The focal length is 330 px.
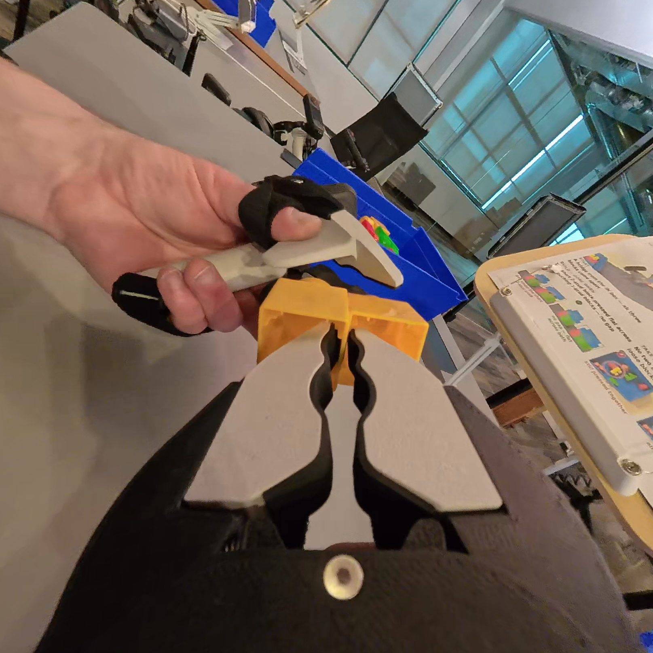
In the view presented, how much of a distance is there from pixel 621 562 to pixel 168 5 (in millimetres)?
4382

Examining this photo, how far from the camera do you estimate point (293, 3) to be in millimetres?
4160

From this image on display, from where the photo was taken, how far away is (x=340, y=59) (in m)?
4.559

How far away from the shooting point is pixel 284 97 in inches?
58.71

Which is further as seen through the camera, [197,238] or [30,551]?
[197,238]

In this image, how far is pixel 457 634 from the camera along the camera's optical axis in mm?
41

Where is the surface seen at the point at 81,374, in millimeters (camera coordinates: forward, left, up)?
(209, 151, -32)

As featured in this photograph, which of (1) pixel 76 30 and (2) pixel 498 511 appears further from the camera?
(1) pixel 76 30

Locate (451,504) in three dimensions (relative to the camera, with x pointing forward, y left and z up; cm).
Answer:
(6.1, -2.5, -3.6)

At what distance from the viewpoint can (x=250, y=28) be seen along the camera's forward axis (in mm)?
1293

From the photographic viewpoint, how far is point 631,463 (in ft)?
0.735

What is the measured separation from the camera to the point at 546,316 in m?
0.337

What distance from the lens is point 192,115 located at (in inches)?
21.86

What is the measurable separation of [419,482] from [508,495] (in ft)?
0.059

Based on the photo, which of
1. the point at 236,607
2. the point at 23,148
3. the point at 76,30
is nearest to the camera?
the point at 236,607

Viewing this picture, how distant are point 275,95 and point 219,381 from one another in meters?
1.512

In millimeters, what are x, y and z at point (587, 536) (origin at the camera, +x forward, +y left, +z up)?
(54, -48, -39)

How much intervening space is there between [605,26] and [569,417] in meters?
4.528

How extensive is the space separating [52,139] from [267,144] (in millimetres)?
575

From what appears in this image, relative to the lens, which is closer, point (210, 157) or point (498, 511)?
point (498, 511)

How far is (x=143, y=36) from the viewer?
31.64 inches

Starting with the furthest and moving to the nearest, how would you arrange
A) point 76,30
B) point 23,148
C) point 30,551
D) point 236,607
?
point 76,30, point 23,148, point 30,551, point 236,607

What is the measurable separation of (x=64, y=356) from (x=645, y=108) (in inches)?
237.62
